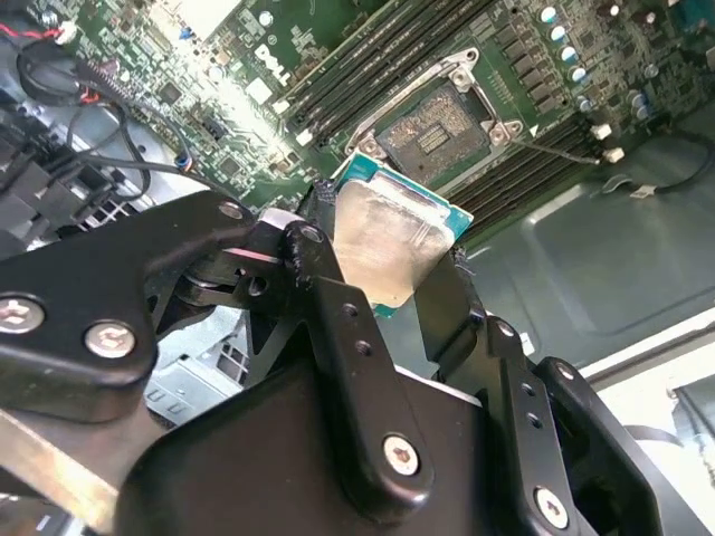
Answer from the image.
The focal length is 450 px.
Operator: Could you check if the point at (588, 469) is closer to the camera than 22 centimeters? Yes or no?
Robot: yes
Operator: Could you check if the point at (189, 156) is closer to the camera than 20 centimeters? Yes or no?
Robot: no
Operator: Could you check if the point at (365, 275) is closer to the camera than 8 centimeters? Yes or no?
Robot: no
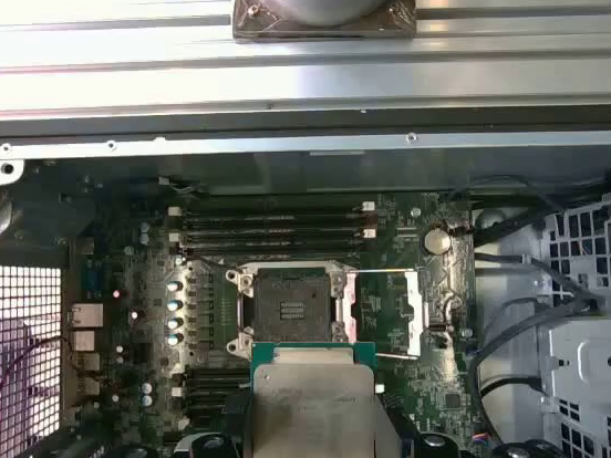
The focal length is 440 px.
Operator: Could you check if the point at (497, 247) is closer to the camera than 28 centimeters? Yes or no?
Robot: no
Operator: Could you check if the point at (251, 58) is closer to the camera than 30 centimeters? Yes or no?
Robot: no
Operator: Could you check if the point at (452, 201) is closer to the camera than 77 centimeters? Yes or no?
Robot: yes
